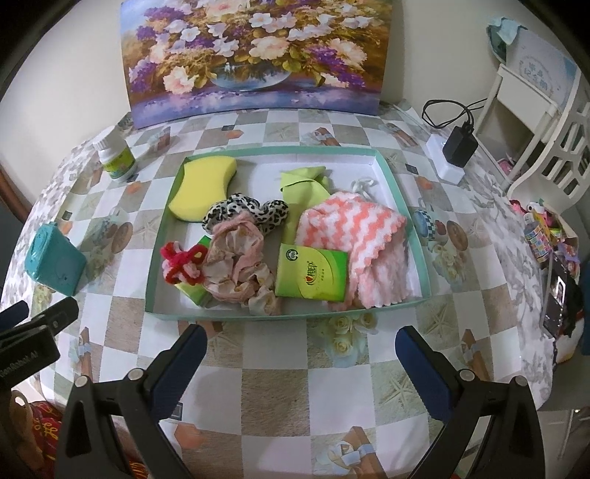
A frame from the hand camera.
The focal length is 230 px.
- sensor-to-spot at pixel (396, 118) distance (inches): 16
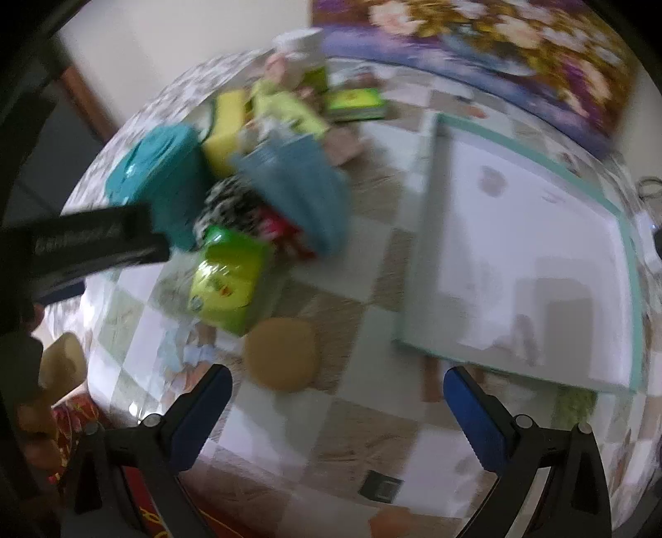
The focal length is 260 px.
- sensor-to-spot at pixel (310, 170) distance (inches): 5
